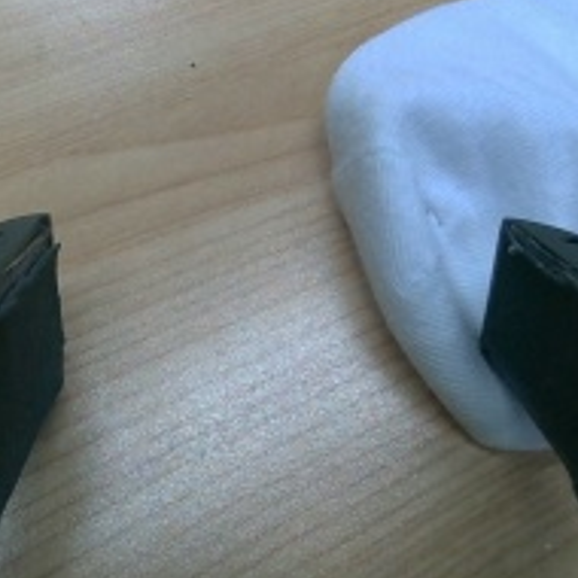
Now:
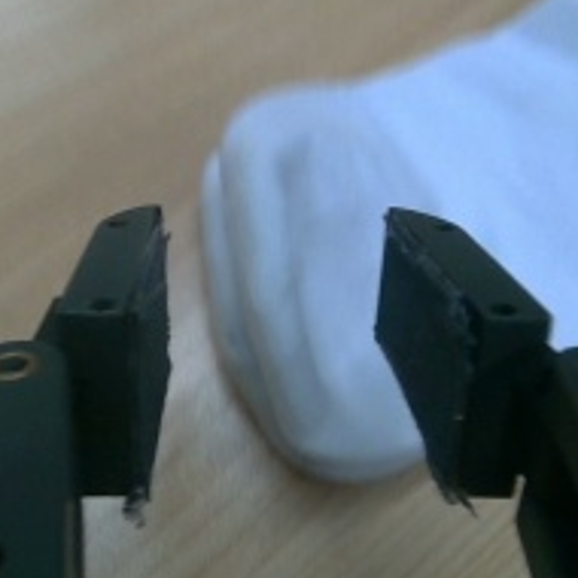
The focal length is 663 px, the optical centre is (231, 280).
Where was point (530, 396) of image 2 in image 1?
on the gripper
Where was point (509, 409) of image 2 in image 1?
on the gripper
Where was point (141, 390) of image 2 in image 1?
on the gripper
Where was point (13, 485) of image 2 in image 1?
on the gripper
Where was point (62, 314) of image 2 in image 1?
on the gripper
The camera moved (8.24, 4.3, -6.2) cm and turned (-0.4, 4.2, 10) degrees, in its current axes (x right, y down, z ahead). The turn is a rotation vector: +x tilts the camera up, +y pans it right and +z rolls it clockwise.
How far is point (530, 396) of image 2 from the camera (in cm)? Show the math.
In image 1: it moves with the camera, so can't triangulate
Depth ≈ 7.9 cm
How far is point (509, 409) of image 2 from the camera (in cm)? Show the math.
In image 1: it moves with the camera, so can't triangulate
Depth ≈ 8.0 cm
